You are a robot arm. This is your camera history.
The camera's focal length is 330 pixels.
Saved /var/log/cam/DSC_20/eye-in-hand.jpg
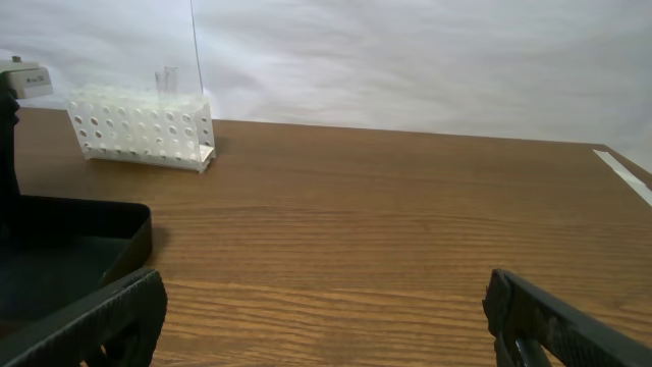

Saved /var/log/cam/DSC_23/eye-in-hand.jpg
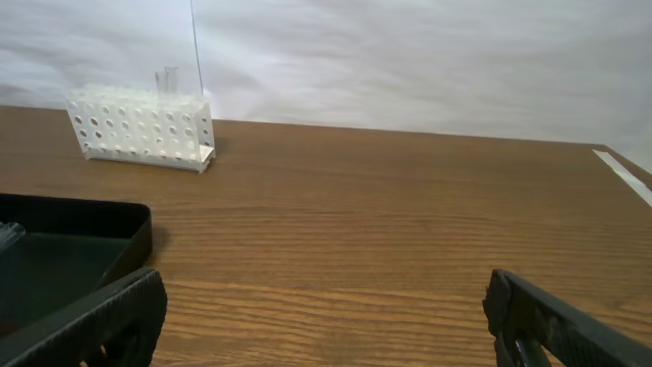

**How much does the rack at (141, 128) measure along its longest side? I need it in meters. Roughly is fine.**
approximately 0.19 m

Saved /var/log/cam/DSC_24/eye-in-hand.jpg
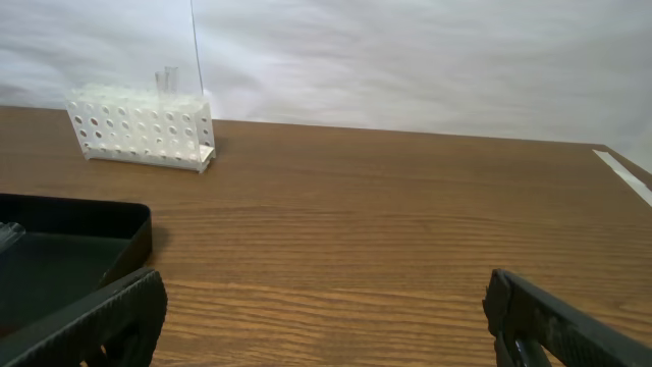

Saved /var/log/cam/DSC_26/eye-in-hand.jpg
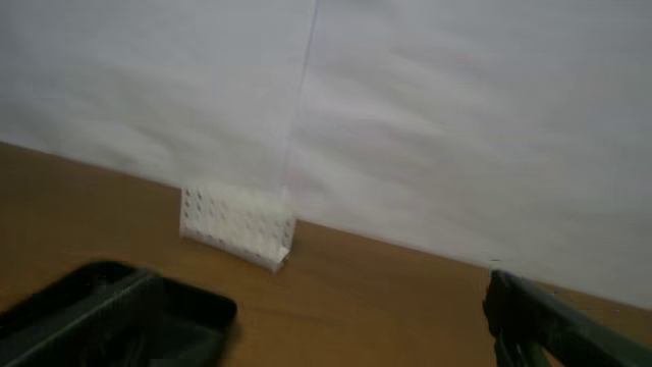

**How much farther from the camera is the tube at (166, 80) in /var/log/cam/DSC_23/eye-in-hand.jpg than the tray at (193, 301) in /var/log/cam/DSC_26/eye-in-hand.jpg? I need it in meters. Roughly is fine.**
0.08 m

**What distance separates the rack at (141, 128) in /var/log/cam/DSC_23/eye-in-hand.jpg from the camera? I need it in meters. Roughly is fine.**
approximately 0.44 m

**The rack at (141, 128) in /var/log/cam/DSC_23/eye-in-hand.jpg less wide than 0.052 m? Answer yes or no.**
no

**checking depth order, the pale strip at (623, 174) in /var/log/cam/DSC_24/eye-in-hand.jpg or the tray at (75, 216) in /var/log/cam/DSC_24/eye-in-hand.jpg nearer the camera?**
the tray

